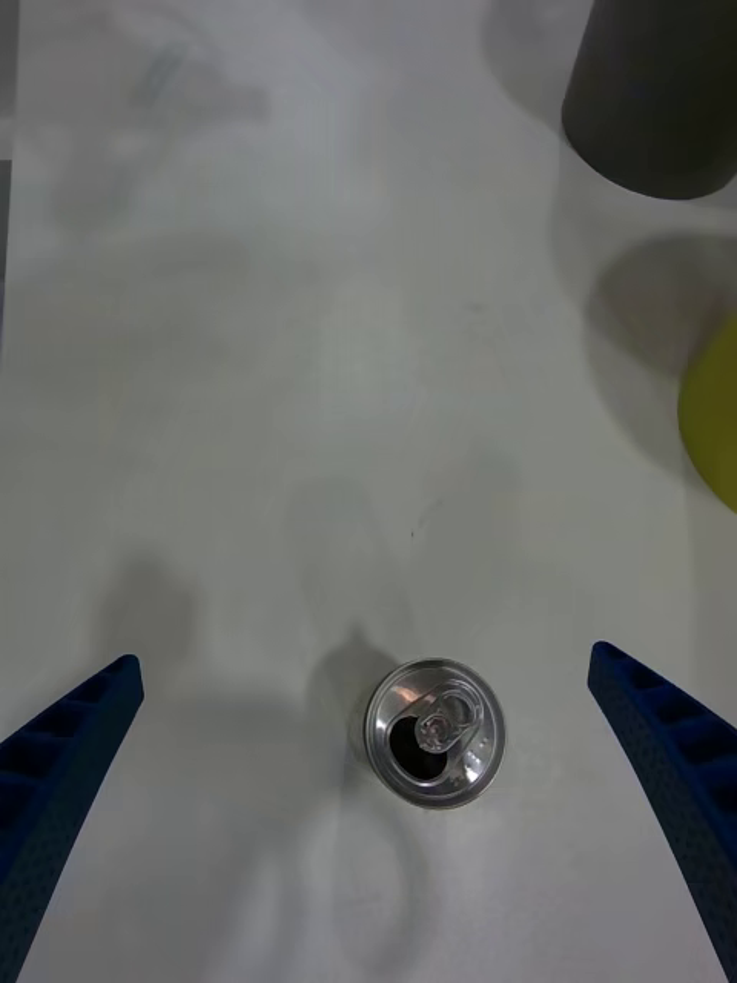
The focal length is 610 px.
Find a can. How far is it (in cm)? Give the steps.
Pixel: (429, 731)
Edges: (434, 659), (434, 807)
Apparent size = 807 - 659 = 148 px
Real size ≈ 5.1 cm
Distance from the camera = focal length × real size / apparent size = 610 × 5.1 / 148 = 21.0 cm
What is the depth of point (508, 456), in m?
0.37
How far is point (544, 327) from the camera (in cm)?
40.9
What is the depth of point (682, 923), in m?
0.29
